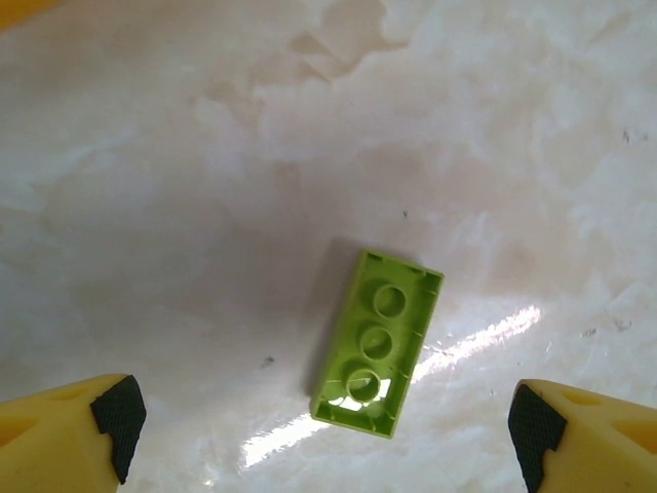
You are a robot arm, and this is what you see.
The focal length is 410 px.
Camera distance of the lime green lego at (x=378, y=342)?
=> 15.0 centimeters
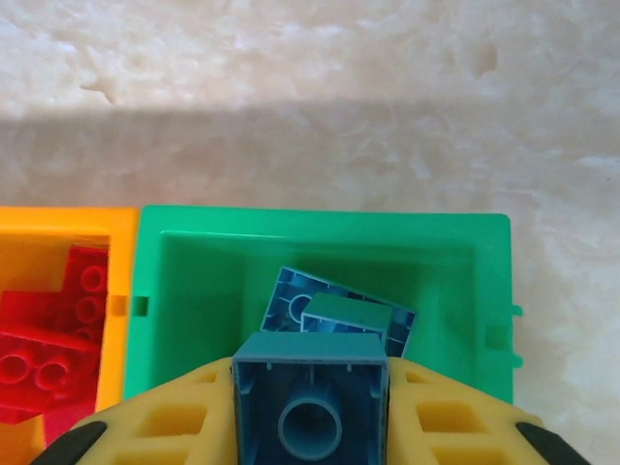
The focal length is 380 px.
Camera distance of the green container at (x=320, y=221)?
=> 11.9 centimeters
